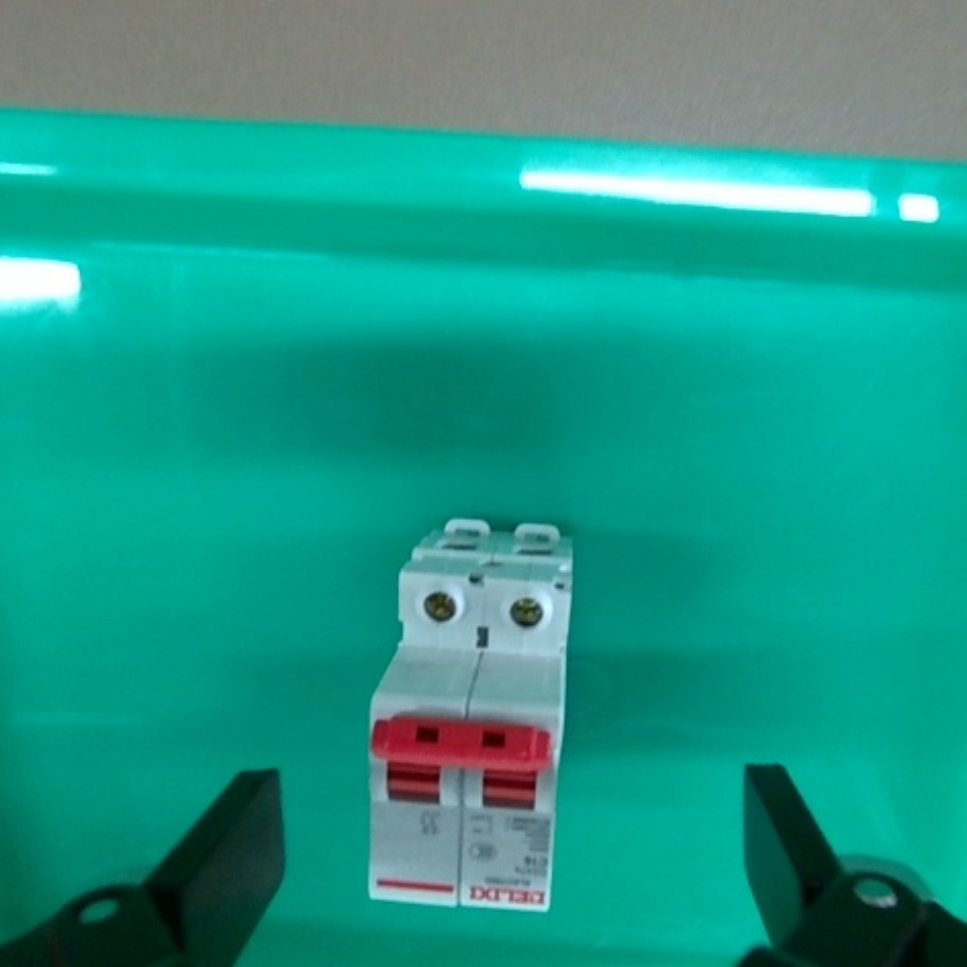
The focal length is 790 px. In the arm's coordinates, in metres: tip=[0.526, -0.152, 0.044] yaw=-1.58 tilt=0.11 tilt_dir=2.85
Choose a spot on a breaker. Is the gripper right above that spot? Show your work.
Breaker: pixel (473, 716)
Going straight down, the gripper lands at: (512, 781)
Offset right in the picture ≈ -0.005 m
Offset up in the picture ≈ 0.022 m
Picture right, in the arm's axes = (cos(yaw), sin(yaw)) = (cos(-1.58), sin(-1.58)) = (-0.009, -1.000)
Picture up, in the arm's axes = (-sin(yaw), cos(yaw)) = (1.000, -0.009)
Move = offset right · picture right + offset up · picture up = -0.005 · (-0.009, -1.000) + 0.022 · (1.000, -0.009) = (0.022, 0.005) m
New position = tip + move = (0.526, -0.152) + (0.022, 0.005) = (0.548, -0.147) m
Length of the move = √(0.022² + 0.005²) = 0.023 m
Lined up (within 0.02 m)? 0.023 ≥ 0.02, so no
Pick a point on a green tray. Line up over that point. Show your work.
Green tray: pixel (154, 409)
Going straight down, the gripper lands at: (512, 781)
Offset right in the picture ≈ -0.093 m
Offset up in the picture ≈ 0.072 m
Picture right, in the arm's axes = (cos(yaw), sin(yaw)) = (cos(-1.58), sin(-1.58)) = (-0.009, -1.000)
Picture up, in the arm's axes = (-sin(yaw), cos(yaw)) = (1.000, -0.009)
Move = offset right · picture right + offset up · picture up = -0.093 · (-0.009, -1.000) + 0.072 · (1.000, -0.009) = (0.073, 0.092) m
New position = tip + move = (0.526, -0.152) + (0.073, 0.092) = (0.599, -0.060) m
Length of the move = √(0.073² + 0.092²) = 0.117 m
Lined up to begin with (within 0.02 m)? 0.117 ≥ 0.02, so no
